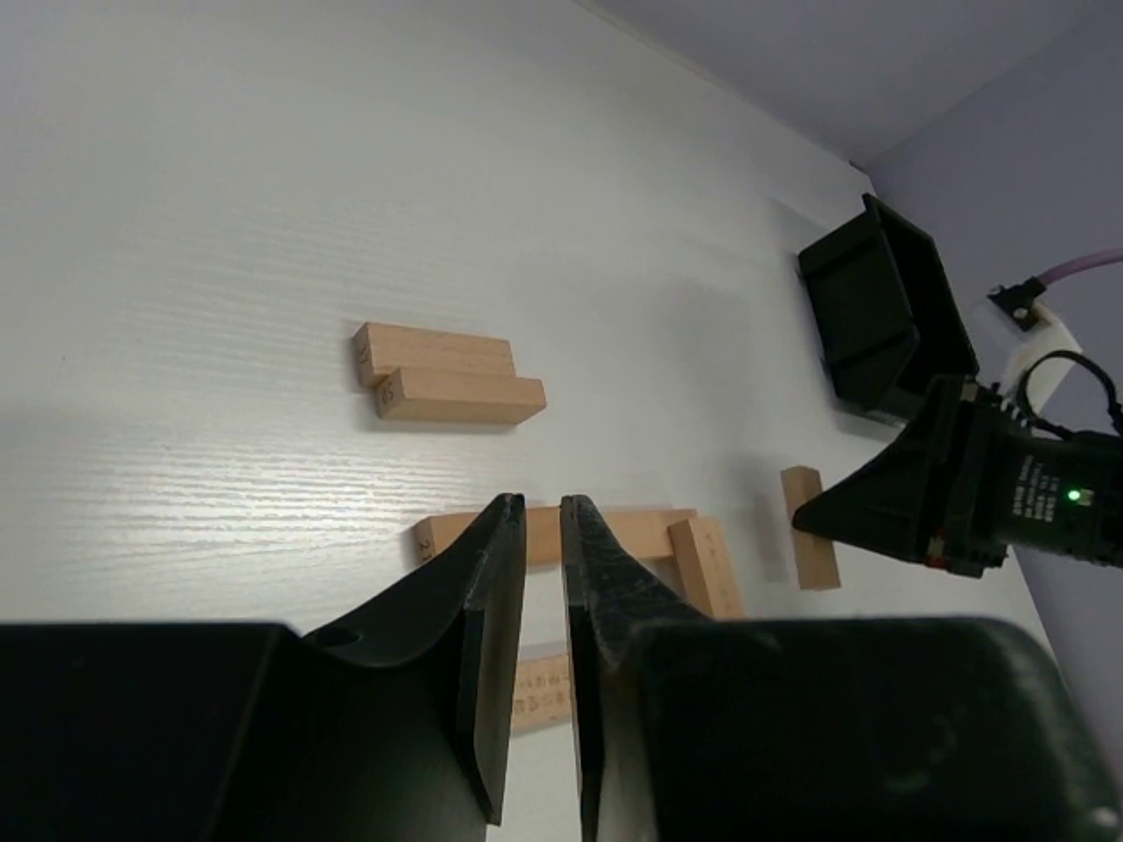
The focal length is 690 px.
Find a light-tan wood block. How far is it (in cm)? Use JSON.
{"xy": [414, 393], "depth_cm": 28.2}
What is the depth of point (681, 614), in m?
0.080
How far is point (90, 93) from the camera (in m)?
0.265
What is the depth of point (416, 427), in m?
0.305
